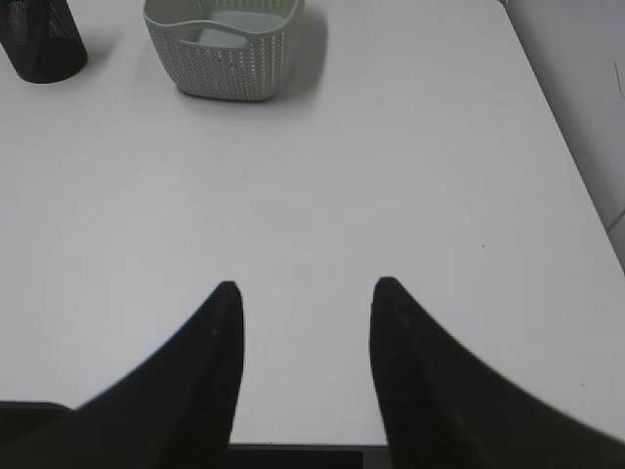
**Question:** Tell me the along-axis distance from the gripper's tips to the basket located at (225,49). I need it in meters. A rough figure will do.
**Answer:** Still 0.38 meters.

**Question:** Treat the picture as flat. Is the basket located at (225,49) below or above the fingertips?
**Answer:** The basket located at (225,49) appears above the fingertips in the picture.

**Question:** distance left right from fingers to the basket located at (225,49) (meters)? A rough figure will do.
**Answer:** For the basket located at (225,49): 0.07 meters to the left.

